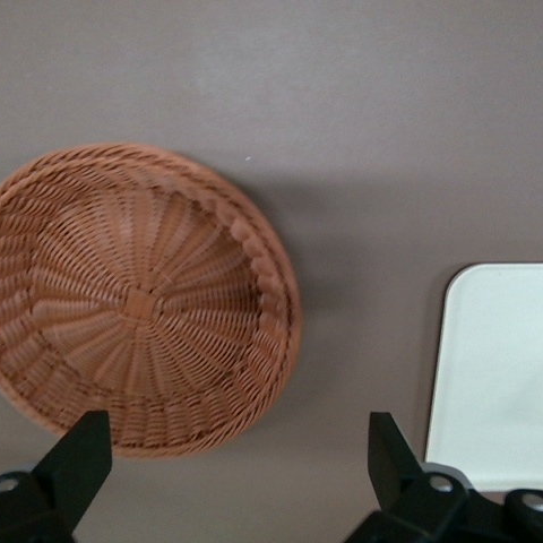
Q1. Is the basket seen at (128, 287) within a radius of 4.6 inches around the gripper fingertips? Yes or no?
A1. No

